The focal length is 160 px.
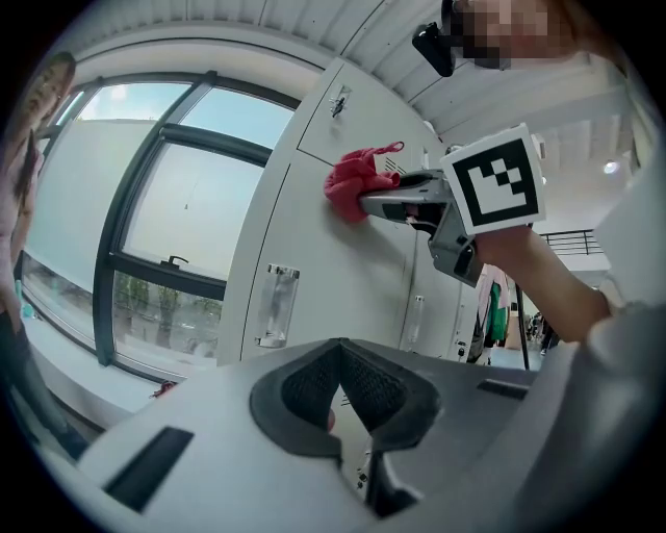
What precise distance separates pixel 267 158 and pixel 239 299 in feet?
3.32

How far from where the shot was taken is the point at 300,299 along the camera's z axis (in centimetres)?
20.7

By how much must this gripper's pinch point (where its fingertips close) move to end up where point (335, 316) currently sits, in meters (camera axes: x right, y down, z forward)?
(-0.008, 0.026, 0.121)

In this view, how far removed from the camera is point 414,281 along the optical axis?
12.68 inches

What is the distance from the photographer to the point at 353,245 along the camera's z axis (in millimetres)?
249

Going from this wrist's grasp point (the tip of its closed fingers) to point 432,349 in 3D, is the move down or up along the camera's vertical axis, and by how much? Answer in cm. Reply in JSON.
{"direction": "down", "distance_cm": 18.3}

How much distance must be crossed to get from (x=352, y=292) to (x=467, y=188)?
0.20 m

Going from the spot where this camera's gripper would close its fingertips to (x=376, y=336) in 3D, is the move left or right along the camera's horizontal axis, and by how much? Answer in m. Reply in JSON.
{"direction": "right", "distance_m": 0.066}

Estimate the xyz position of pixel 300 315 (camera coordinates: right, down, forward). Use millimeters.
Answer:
(-49, 71, 206)

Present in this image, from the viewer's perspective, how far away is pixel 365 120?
279 millimetres

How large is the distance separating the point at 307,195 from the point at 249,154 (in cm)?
93.7

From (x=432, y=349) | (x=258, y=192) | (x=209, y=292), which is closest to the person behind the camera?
(x=258, y=192)

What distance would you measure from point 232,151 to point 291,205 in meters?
0.98

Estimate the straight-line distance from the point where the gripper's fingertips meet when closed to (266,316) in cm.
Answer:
12.3

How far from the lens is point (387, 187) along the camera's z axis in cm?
17.5

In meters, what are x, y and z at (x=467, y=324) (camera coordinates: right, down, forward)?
(0.535, 0.243, 0.503)

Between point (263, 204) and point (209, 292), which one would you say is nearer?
point (263, 204)

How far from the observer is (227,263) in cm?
75.5

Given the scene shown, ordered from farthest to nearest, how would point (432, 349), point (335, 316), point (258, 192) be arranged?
point (432, 349), point (335, 316), point (258, 192)

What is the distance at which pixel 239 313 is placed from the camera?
170 millimetres

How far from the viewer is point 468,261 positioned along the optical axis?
14.9cm

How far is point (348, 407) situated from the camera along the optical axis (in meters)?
0.24

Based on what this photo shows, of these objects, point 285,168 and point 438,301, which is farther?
point 438,301

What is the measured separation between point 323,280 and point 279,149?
207 millimetres

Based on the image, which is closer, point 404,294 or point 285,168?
point 285,168

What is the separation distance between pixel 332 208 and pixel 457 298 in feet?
1.63

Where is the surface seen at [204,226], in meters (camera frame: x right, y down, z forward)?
(-0.710, -0.206, 0.691)
